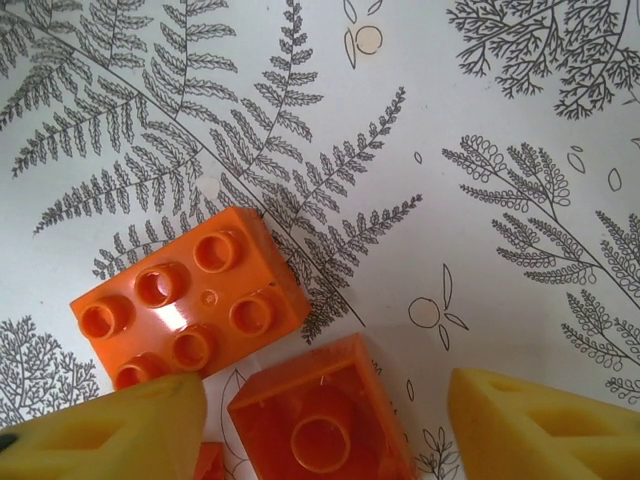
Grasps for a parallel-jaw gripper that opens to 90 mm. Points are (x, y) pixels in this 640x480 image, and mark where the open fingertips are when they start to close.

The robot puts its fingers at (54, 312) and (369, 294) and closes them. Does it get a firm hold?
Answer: Yes

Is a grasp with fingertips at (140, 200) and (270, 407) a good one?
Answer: Yes

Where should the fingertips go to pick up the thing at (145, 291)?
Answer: [[199, 160], [204, 412]]

